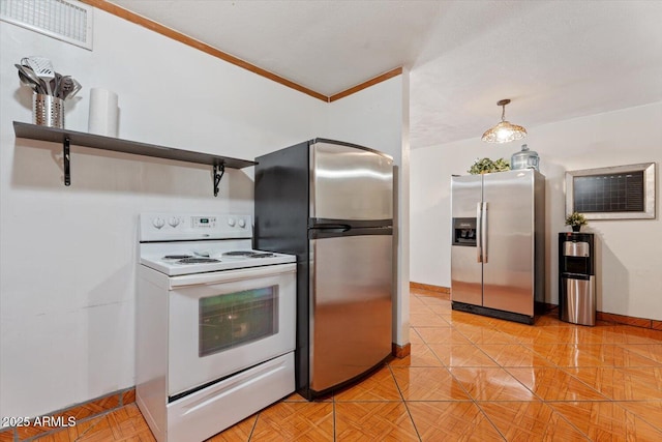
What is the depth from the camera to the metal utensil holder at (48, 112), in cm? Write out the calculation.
Edge pixels: (48, 95), (48, 127)
Real span parallel to the image plane ≈ 16.0 cm
Span in pixels = 127 - 95 = 32 px
Focal length ≈ 290 px
Depth = focal length × real span / span in pixels = 290 × 16.0 / 32 = 145.0 cm
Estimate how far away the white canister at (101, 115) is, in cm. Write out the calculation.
Edge pixels: (104, 88), (103, 136)
Real span parallel to the image plane ≈ 26.1 cm
Span in pixels = √((104 - 103)² + (136 - 88)²) = 48 px
Depth = focal length × real span / span in pixels = 290 × 26.1 / 48 = 157.7 cm
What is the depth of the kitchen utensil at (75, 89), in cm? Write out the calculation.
Edge pixels: (73, 78), (70, 98)
Real span parallel to the image plane ≈ 11.3 cm
Span in pixels = √((73 - 70)² + (98 - 78)²) = 20 px
Depth = focal length × real span / span in pixels = 290 × 11.3 / 20 = 163.8 cm
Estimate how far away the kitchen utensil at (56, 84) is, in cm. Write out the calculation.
Edge pixels: (56, 72), (55, 96)
Real span parallel to the image plane ≈ 12.5 cm
Span in pixels = √((56 - 55)² + (96 - 72)²) = 24 px
Depth = focal length × real span / span in pixels = 290 × 12.5 / 24 = 151.0 cm
